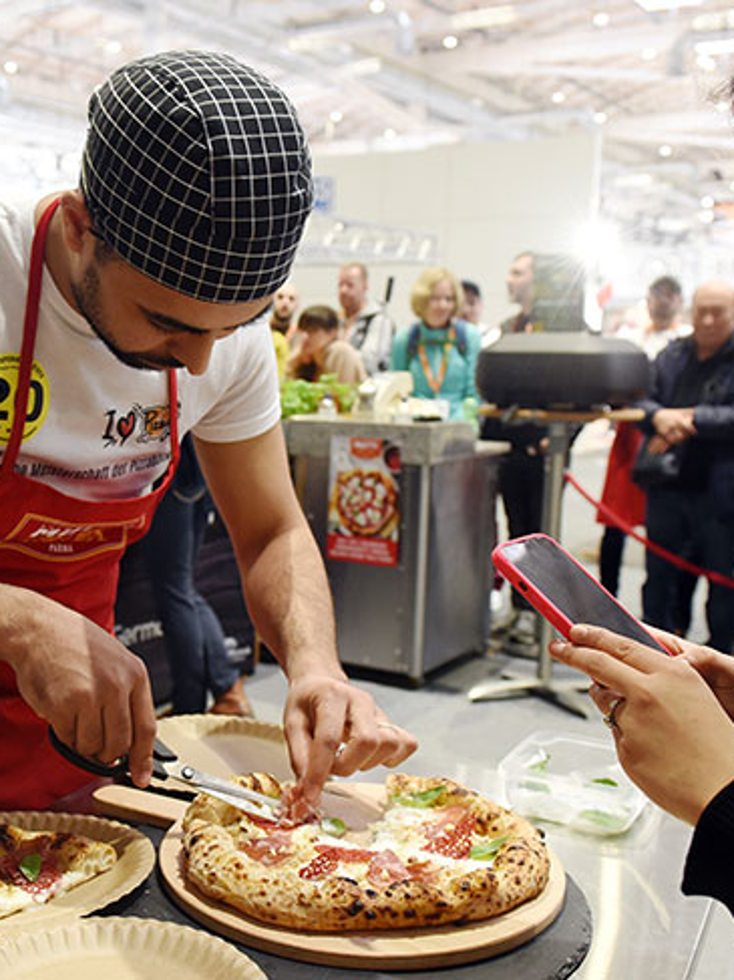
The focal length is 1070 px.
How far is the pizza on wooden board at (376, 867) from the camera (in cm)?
114.4
